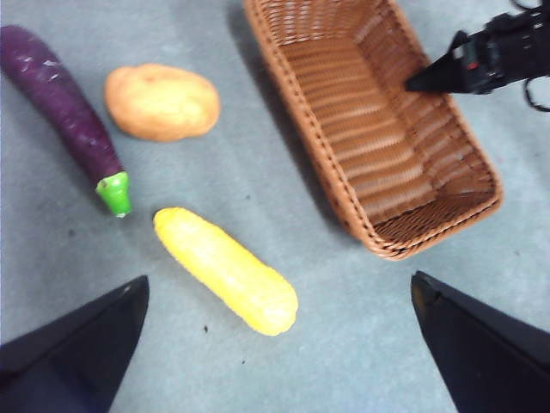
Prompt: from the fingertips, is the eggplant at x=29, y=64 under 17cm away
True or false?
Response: false

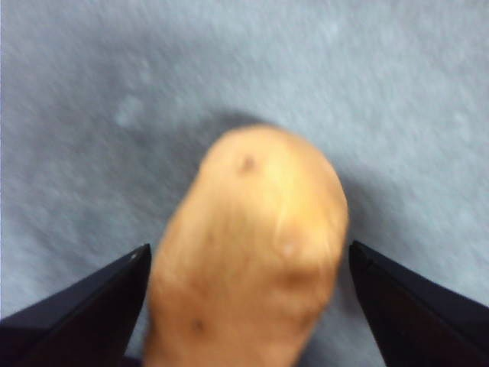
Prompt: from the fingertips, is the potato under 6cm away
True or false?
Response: true

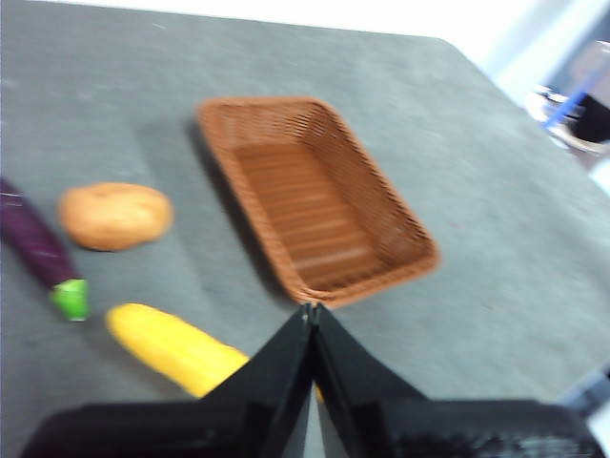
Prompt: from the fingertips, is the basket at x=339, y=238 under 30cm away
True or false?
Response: false

